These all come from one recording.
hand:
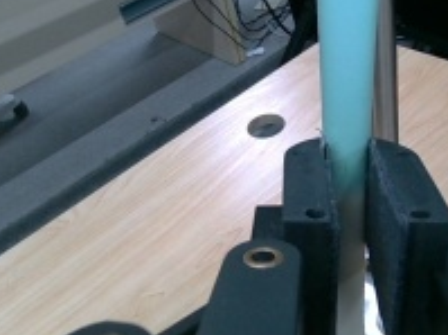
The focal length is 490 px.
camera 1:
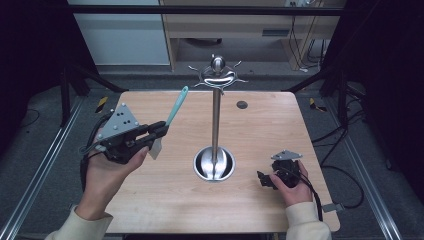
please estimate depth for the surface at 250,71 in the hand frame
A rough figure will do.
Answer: 1.8 m
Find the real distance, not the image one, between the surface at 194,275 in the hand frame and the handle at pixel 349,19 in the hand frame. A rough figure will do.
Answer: 0.4 m
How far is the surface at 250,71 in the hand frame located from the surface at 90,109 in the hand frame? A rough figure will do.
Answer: 0.6 m
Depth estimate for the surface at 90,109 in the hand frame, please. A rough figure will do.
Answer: 1.9 m
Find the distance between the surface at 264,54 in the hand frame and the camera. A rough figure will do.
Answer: 1.9 m
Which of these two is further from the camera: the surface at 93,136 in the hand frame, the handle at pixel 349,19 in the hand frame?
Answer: the surface at 93,136 in the hand frame
